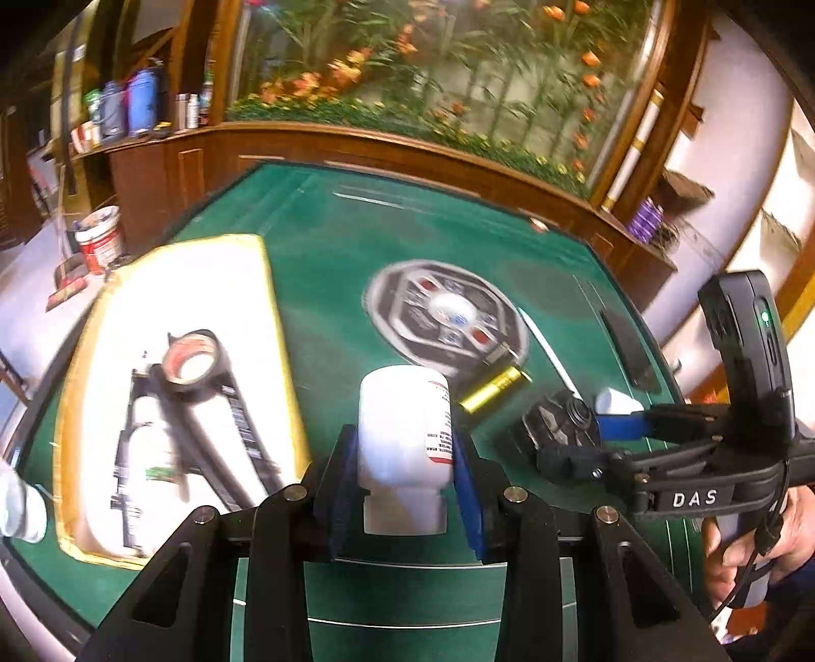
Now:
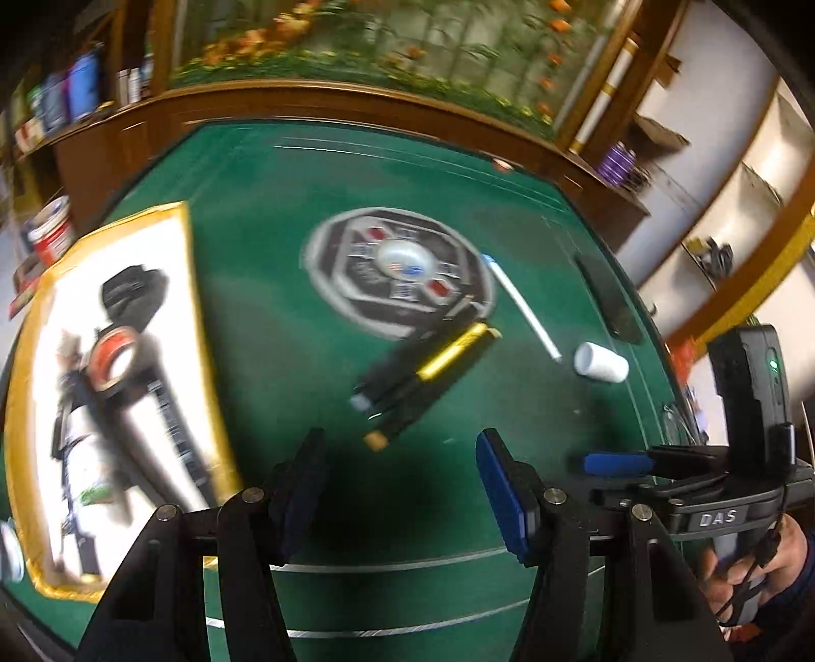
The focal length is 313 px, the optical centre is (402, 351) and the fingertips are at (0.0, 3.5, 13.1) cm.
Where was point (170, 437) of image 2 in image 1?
[239, 435]
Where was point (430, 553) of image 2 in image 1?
[461, 558]
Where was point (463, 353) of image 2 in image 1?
[499, 393]
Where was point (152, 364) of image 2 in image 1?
[226, 372]
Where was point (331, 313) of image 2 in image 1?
[388, 349]
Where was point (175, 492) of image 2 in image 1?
[237, 482]
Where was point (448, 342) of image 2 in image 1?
[486, 382]
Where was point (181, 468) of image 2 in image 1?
[246, 462]
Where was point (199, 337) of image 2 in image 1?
[282, 353]
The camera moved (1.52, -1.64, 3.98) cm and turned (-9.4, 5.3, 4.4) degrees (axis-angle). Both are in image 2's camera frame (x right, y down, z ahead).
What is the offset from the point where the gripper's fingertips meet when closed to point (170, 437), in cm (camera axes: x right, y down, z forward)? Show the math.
In image 1: (239, 435)
Lens distortion: too large to triangulate
Depth by eye ≈ 15.3 cm
Right of the camera ≈ -14.8 cm
Down from the camera ≈ 5.5 cm
From the fingertips = (right, down, depth) - fingertips = (-14.8, 5.5, 15.3) - (0.0, 3.5, 13.1) = (-14.8, 2.0, 2.2) cm
Between the fingers? no
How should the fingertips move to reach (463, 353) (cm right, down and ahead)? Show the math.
In image 1: (499, 393)
Lens distortion: small
With the camera's turn undone = (499, 393) rotated by (9.4, -5.3, -4.4) degrees = (468, 335)
Shift in y = 335 - 353 = -18 px
Pixels from centre = 335 - 351 = -16 px
Depth = (focal length × move down - pixels from centre × move ahead) / shift = (313 × (-1.64) - (-16) × 3.98) / (-18) = (-513.32 - (-63.68)) / (-18) = -449.64 / (-18) = 25.0 cm
Right of the camera = (x - centre x) × depth / focal length = (463 - 402) × 25.0 / 313 = 4.9 cm
Down from the camera = (y - centre y) × depth / focal length = (353 - 351) × 25.0 / 313 = 0.2 cm
From the fingertips = (right, down, depth) - fingertips = (4.9, 0.2, 25.0) - (0.0, 3.5, 13.1) = (4.9, -3.3, 11.9) cm
Between the fingers? no
